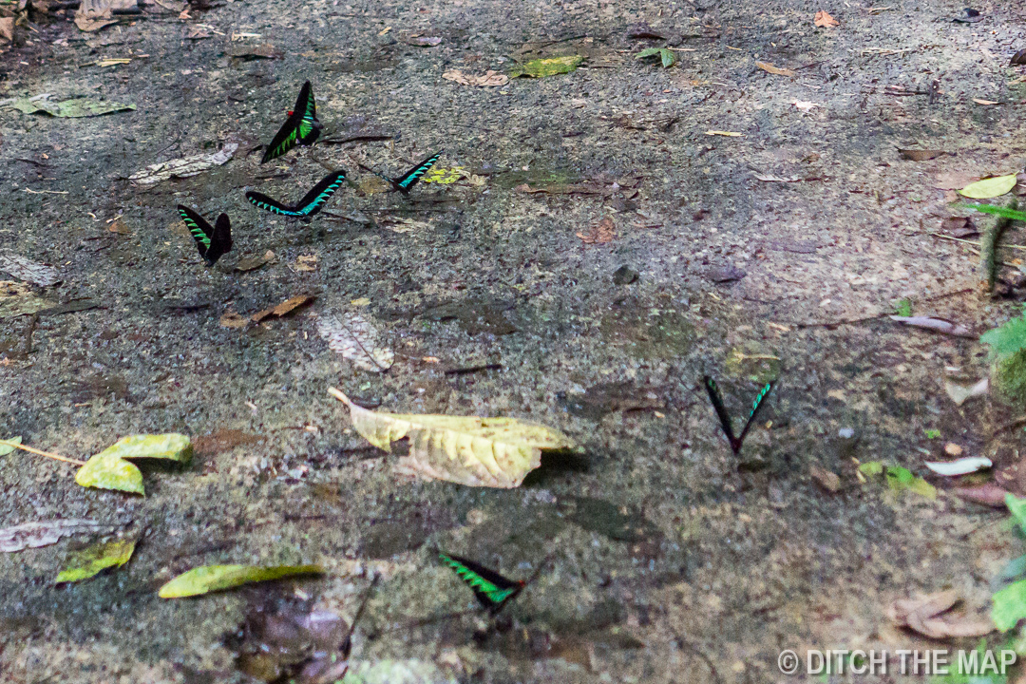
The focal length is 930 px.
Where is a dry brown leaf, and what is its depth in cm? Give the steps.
Position in the image: (477, 80)
Edge pixels: (443, 76), (508, 80)
Size in pixels = sqrt((508 - 443)**2 + (80 - 76)**2) = 65 px
True size ~ 12.6 cm
Distance = focal length * true size / size in pixels = 930 * 12.6 / 65 = 180.3 cm
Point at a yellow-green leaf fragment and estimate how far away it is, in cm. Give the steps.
Position in the image: (461, 446)
Edge pixels: (354, 427), (569, 447)
Size in pixels = sqrt((569 - 354)**2 + (447 - 427)**2) = 216 px
True size ~ 22.2 cm
Distance = focal length * true size / size in pixels = 930 * 22.2 / 216 = 95.6 cm
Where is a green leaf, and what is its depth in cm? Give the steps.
Position in the image: (228, 578)
Edge pixels: (161, 588), (318, 565)
Size in pixels = sqrt((318 - 161)**2 + (588 - 565)**2) = 159 px
True size ~ 14.5 cm
Distance = focal length * true size / size in pixels = 930 * 14.5 / 159 = 84.8 cm
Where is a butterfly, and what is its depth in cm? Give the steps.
Position in the image: (307, 200)
Edge pixels: (256, 207), (345, 179)
Size in pixels = sqrt((345 - 256)**2 + (207 - 179)**2) = 93 px
True size ~ 12.3 cm
Distance = focal length * true size / size in pixels = 930 * 12.3 / 93 = 123.0 cm
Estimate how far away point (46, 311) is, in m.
1.179
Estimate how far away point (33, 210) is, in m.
1.390
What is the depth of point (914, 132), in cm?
146.7
